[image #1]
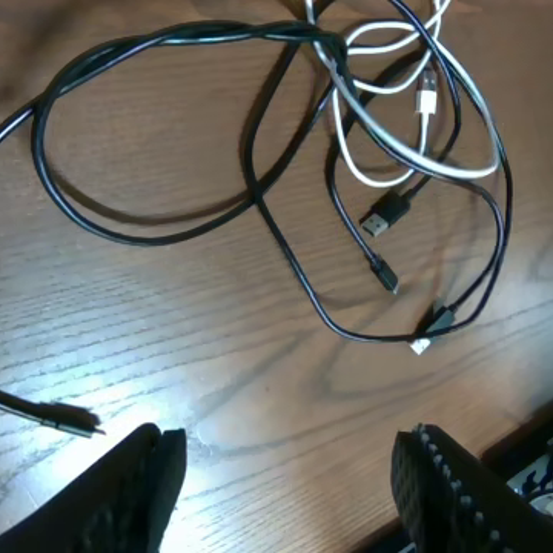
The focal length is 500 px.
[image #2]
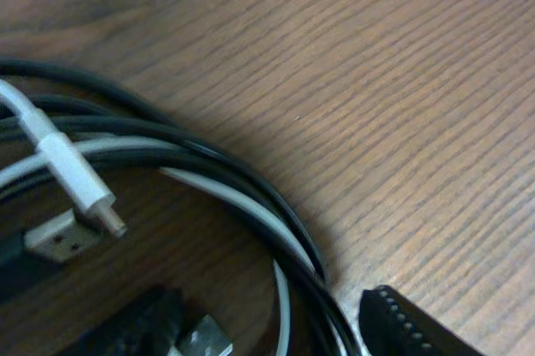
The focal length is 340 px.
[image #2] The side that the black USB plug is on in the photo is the left.
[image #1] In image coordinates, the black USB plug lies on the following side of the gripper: right.
